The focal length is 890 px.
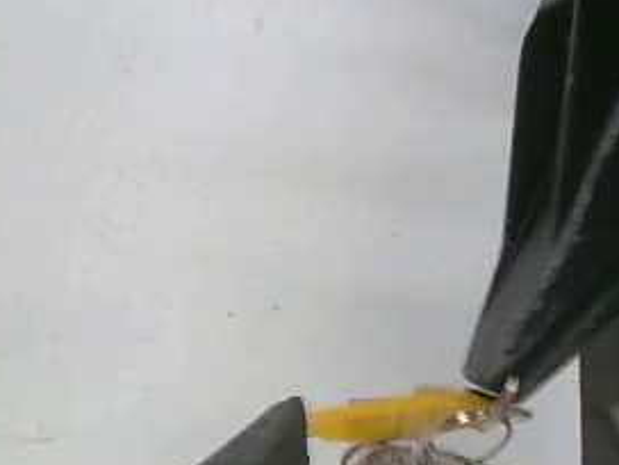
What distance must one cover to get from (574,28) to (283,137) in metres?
0.290

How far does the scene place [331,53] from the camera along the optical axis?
47.6 centimetres

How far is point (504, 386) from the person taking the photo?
176mm

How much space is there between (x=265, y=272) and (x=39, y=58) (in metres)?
0.169

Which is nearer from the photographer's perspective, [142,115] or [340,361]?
[340,361]

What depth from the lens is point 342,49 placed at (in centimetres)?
47.8

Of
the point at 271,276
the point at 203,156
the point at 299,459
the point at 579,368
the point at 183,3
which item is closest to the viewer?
the point at 299,459

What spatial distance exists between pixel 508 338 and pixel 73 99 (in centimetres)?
34.5

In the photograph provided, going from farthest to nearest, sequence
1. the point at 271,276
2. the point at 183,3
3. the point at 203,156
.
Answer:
1. the point at 183,3
2. the point at 203,156
3. the point at 271,276

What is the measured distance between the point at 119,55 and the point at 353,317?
18.9cm

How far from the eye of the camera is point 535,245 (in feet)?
0.569

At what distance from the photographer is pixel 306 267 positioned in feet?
1.351

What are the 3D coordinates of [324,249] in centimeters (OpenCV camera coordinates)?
(0.8, 0.8, 41.6)

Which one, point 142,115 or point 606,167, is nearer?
point 606,167

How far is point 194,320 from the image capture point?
401mm

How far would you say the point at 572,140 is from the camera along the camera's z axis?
165mm

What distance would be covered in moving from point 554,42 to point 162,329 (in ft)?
0.841

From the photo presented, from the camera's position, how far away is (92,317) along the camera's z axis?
1.326 ft

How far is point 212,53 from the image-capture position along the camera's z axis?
1.571 feet

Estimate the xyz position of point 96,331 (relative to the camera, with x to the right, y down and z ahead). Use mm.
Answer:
(-90, 44, 401)

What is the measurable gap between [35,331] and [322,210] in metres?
0.136

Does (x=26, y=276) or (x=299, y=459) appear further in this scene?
(x=26, y=276)

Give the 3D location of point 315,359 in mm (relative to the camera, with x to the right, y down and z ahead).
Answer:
(3, 55, 388)
